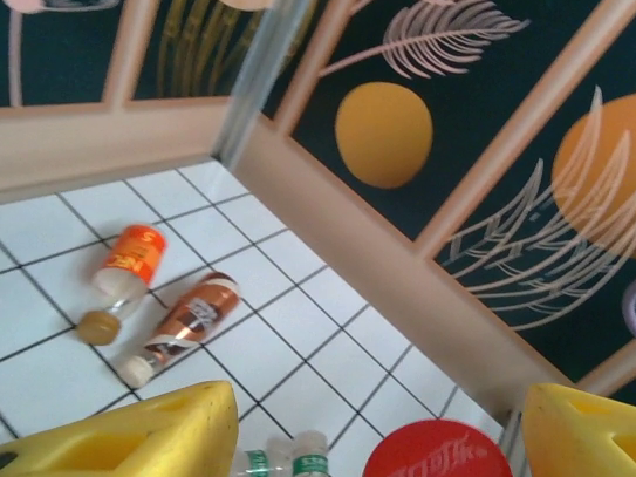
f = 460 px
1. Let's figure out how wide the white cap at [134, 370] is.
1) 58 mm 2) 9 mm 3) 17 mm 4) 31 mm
4
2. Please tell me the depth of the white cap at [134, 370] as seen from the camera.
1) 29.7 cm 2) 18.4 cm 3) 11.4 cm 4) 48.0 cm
4
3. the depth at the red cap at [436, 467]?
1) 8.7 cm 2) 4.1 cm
1
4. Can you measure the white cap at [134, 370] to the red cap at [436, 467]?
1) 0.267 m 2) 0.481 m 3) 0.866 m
2
